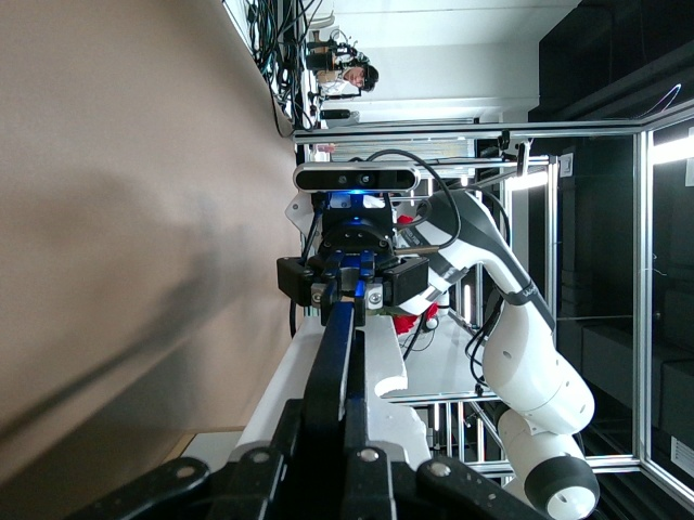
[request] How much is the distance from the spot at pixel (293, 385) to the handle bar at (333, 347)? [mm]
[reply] about 32 mm
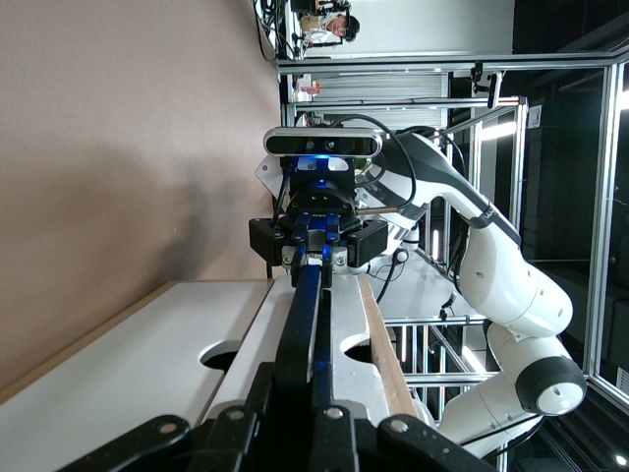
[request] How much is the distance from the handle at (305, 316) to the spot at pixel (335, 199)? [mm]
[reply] about 165 mm
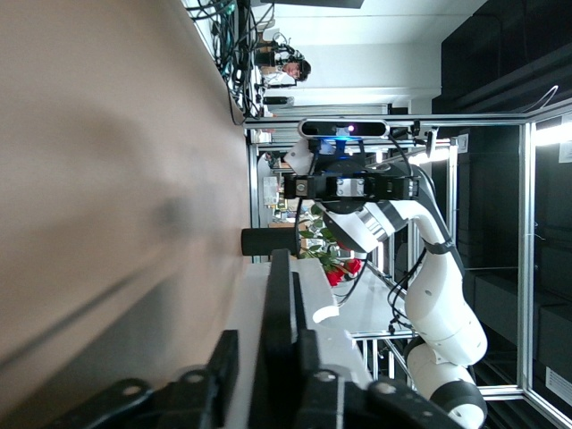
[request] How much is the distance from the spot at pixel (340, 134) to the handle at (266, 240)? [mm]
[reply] about 719 mm
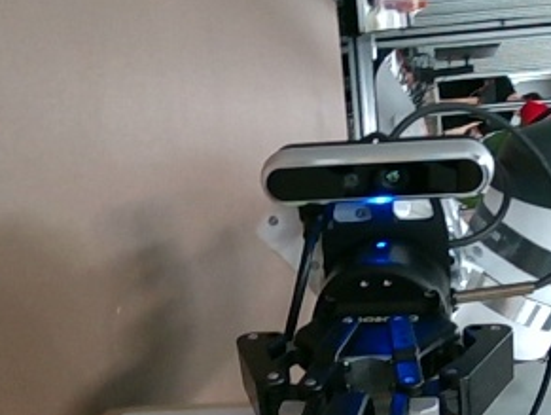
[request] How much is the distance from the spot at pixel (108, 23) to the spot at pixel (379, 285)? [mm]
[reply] about 257 mm
